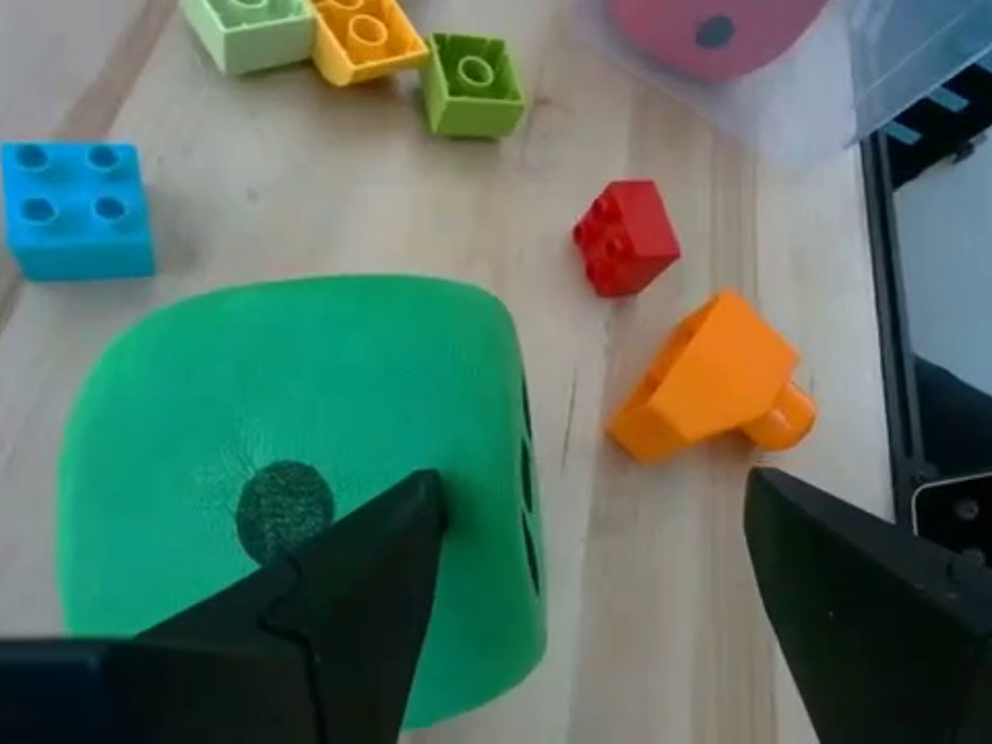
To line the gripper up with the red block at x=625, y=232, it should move 0.8 inches right and 0.9 inches up.
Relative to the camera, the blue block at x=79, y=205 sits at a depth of 7.0 inches.
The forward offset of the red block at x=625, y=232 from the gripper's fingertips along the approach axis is 5.7 inches.
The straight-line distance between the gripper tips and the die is 2.0 inches.
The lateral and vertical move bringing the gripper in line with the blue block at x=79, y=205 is 5.2 inches left and 1.5 inches up.
